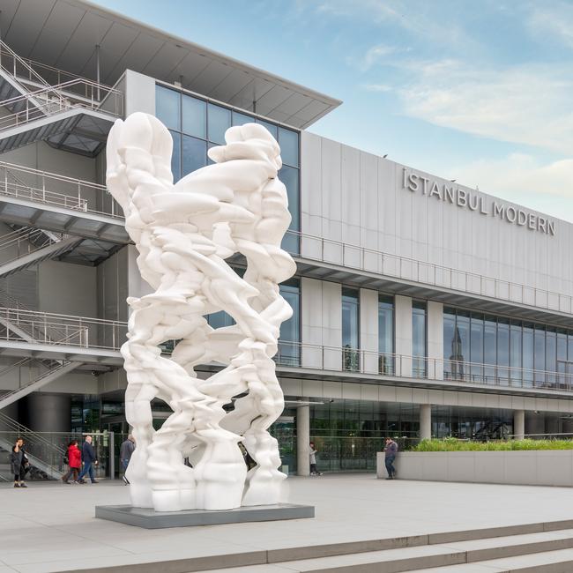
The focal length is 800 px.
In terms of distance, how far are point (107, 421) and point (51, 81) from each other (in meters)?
13.6

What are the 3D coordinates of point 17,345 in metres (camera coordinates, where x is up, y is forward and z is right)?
(-1.69, 23.12, -7.78)

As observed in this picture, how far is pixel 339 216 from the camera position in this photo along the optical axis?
33125 mm

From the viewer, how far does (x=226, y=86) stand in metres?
33.2

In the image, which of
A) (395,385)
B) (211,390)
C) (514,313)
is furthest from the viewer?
(514,313)

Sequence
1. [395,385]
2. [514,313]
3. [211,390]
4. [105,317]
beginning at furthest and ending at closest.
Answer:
[514,313]
[395,385]
[105,317]
[211,390]

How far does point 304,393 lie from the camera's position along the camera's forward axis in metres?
31.2

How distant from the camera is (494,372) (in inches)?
1555

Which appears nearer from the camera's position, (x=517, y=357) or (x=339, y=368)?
(x=339, y=368)

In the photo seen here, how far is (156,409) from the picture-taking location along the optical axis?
3128 centimetres

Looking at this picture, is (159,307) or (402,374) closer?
(159,307)

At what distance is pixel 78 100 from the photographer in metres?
29.7

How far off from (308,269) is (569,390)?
63.8ft

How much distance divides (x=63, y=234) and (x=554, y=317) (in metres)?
27.1

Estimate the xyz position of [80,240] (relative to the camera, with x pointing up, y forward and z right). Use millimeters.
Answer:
(1551, 26844, -6900)

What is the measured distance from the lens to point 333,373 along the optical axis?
100 ft

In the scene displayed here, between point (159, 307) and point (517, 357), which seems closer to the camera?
point (159, 307)

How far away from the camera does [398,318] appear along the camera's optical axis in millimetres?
35250

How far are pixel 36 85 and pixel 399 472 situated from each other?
1855 cm

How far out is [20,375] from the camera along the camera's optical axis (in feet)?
88.3

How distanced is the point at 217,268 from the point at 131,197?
6.56ft

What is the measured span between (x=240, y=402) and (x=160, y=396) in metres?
1.41

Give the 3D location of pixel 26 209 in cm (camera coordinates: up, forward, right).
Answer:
(234, 2428, -787)
